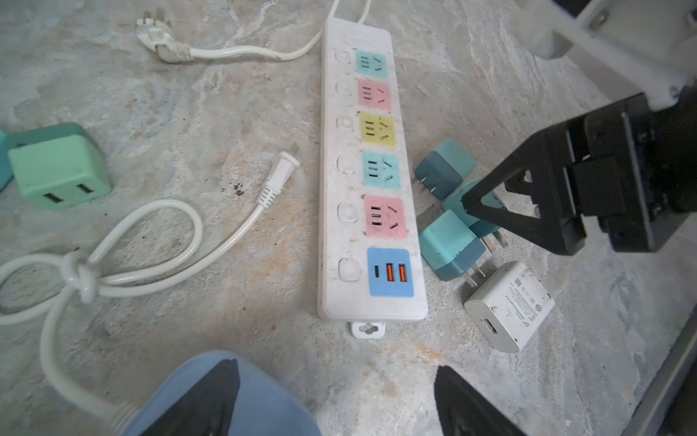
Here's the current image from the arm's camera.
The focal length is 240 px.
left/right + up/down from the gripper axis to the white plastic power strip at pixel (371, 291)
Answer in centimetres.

2.3 centimetres to the right, 2.8 centimetres down

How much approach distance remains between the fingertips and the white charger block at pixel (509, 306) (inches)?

3.4 inches

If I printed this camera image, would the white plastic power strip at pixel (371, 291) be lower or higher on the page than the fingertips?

Higher

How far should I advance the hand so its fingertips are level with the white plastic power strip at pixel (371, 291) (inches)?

2.9 inches

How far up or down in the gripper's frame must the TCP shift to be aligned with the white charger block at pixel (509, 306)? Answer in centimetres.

5.3 centimetres down

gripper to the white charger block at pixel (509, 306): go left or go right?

Right

